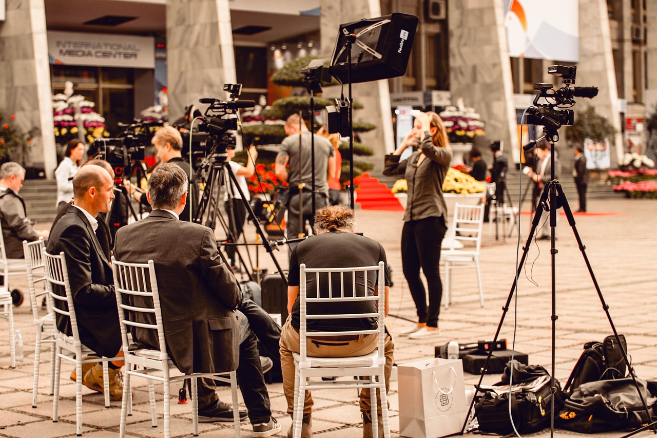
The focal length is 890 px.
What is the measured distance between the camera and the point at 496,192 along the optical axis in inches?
609

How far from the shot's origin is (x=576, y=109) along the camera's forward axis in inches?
1240

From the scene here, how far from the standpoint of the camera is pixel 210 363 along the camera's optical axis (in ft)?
13.4

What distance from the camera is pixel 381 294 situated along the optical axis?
12.9 ft

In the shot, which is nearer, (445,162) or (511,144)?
(445,162)

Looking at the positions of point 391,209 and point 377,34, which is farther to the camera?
point 391,209

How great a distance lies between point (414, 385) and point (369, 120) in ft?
67.3

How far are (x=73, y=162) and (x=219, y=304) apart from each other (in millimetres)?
5896

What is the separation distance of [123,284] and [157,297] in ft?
1.12

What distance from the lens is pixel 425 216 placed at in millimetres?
6703

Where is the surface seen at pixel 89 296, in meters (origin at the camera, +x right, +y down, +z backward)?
(-1.22, 0.40, -4.55)

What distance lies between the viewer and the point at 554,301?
4.25 metres

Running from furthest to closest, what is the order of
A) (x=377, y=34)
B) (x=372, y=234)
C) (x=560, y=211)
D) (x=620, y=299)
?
(x=560, y=211), (x=372, y=234), (x=620, y=299), (x=377, y=34)

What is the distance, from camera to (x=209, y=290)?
4105 millimetres

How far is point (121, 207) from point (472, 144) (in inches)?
744

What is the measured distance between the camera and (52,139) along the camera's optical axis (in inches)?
798

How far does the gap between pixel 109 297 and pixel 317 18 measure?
86.0 ft

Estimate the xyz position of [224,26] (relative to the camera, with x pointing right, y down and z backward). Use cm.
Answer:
(-253, -466, -2159)

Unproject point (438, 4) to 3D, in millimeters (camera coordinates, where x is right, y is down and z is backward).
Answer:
(3851, -7504, -31188)

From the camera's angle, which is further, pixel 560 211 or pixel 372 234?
pixel 560 211

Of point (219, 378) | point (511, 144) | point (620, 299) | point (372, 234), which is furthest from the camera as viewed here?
point (511, 144)

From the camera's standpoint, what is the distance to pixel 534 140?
176 inches

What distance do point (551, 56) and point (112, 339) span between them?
26.5 metres
